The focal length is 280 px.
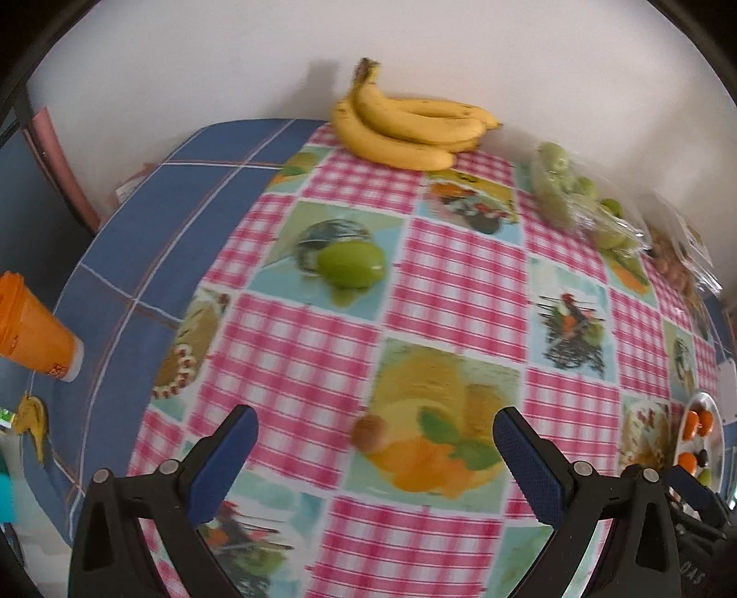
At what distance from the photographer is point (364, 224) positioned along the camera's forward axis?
0.852 feet

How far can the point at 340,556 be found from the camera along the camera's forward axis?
14.1 cm

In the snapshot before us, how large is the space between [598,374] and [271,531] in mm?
304

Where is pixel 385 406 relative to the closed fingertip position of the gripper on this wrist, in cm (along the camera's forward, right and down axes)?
(6.0, 0.9, 2.3)

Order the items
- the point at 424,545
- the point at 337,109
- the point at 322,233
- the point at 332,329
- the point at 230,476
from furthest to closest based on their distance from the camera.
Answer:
1. the point at 337,109
2. the point at 322,233
3. the point at 332,329
4. the point at 424,545
5. the point at 230,476

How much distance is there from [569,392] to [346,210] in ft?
0.888

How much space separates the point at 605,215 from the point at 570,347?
172 mm

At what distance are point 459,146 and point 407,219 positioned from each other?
147 mm

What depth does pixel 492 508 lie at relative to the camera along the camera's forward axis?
0.520 feet

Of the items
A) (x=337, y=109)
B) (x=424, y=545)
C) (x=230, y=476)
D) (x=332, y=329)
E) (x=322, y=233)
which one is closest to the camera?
(x=230, y=476)

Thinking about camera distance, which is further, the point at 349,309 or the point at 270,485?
the point at 349,309

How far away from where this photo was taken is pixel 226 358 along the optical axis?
0.198 metres

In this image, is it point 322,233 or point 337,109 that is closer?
point 322,233

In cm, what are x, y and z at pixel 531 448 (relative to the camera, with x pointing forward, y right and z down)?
(7.5, 5.1, 4.1)

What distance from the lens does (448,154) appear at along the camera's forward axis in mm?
290

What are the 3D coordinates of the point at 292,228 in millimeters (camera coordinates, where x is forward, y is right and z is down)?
(255, -78, -92)

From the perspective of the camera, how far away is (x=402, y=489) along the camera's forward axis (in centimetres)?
16.5

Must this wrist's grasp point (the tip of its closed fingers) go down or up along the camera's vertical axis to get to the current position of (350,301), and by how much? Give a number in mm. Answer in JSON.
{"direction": "up", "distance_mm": 53}

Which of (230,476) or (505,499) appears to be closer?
(230,476)

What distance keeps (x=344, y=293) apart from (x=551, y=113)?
390 millimetres

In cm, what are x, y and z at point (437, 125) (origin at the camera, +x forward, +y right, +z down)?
(26.3, 7.4, -22.9)

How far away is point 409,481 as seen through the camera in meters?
0.168

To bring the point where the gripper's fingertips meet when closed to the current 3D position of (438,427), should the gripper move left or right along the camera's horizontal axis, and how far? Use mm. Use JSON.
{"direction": "right", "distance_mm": 46}

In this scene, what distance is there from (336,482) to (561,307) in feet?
0.821

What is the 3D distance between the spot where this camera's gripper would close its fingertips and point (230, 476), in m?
0.074

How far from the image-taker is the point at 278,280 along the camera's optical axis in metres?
0.230

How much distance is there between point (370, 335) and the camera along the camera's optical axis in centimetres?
21.2
